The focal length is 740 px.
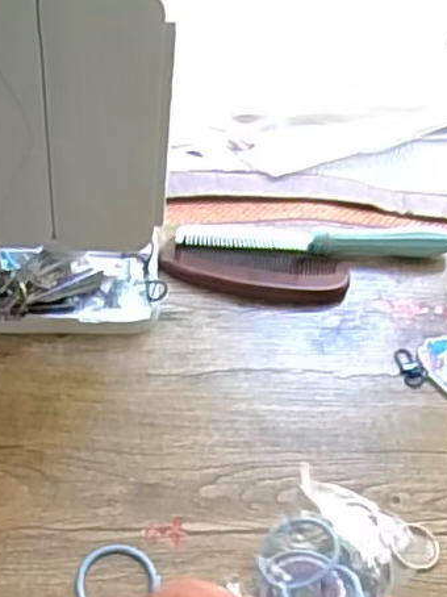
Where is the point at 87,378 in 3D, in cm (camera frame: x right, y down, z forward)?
(-9.5, 5.6, 51.3)

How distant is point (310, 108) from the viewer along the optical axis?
1.001 m

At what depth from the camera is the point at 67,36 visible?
1.336ft

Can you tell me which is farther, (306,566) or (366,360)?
(366,360)

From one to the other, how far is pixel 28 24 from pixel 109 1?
1.77 inches

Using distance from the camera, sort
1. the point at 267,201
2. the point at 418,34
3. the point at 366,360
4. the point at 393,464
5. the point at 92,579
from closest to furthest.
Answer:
the point at 92,579
the point at 393,464
the point at 366,360
the point at 267,201
the point at 418,34

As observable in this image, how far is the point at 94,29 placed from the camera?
0.404 meters

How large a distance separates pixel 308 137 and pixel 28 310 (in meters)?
0.563

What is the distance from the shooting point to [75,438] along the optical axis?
18.83 inches

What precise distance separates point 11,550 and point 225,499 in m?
0.136

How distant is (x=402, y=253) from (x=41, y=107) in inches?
12.80

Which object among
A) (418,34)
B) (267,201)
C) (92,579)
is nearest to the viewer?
(92,579)

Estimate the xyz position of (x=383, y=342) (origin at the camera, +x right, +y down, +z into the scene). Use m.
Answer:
(0.118, 0.034, 0.564)

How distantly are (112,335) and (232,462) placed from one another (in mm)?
134

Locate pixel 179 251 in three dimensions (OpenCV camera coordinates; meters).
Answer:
(-0.036, -0.037, 0.605)

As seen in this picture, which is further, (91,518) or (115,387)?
(115,387)

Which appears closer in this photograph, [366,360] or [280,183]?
[366,360]

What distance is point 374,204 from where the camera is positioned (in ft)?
3.011

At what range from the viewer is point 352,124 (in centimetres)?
101.4

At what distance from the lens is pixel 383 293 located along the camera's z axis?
1.958ft

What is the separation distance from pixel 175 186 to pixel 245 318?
0.342m

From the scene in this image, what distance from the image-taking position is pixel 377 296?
1.952ft

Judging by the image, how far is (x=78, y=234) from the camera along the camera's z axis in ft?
1.628
